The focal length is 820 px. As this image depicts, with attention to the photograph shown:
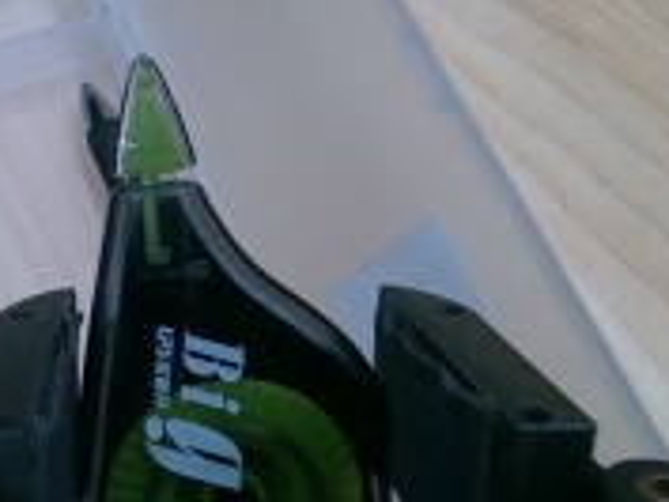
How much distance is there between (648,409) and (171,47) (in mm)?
162

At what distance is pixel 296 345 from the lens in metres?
0.093

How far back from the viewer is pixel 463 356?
0.087 meters

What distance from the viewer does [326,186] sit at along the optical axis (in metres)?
0.234

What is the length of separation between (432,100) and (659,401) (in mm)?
100

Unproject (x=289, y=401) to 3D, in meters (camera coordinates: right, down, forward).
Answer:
(-0.005, 0.016, 0.089)

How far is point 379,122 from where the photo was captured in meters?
0.245

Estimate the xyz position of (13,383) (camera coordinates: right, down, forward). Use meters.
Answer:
(-0.030, 0.012, 0.073)

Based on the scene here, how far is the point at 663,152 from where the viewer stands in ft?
0.834

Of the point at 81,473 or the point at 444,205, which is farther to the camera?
the point at 444,205

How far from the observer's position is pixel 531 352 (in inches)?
8.76

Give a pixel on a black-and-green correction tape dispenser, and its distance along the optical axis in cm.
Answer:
[217, 409], 8.7 cm

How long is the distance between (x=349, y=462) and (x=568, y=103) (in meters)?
0.191

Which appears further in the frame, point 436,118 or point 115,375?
point 436,118

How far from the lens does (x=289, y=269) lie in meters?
0.222

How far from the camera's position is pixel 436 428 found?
0.084m

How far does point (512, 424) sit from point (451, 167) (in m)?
0.172
